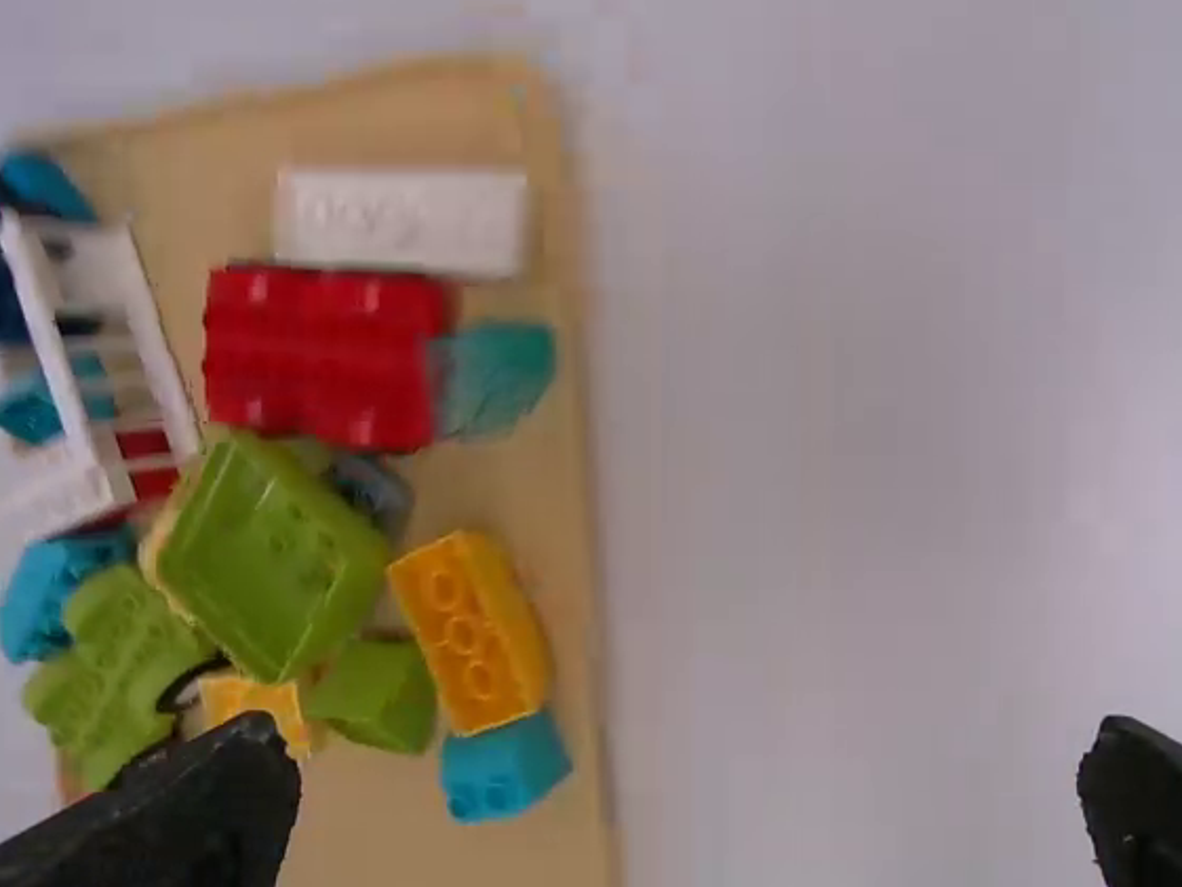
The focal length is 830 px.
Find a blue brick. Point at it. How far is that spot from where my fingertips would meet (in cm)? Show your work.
Where the fingertips would meet: pixel (683, 761), depth: about 9.5 cm
Blue brick: pixel (504, 770), depth: about 26.7 cm
Ahead = object depth - fingertip depth = 26.7 - 9.5 = 17.2 cm
Right of the fingertips: about -5.7 cm
Down from the fingertips: about 6.5 cm
Distance = sqrt(ahead^2 + right^2 + down^2) = sqrt(17.2^2 + (-5.7)^2 + 6.5^2) = 19.3 cm
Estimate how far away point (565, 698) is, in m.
0.288
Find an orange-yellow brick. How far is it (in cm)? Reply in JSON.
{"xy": [473, 631], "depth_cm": 27.0}
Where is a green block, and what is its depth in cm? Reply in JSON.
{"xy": [266, 553], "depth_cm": 28.4}
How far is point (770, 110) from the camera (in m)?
0.244
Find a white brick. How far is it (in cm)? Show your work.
Location: (401, 222)
Edge pixels: (396, 270), (404, 167)
Size in the image = sqrt((404 - 396)^2 + (270 - 167)^2) = 103 px
Actual size: about 3.3 cm
Depth = focal length * actual size / size in the image = 830 * 3.3 / 103 = 26.6 cm
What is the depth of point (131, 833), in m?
0.068
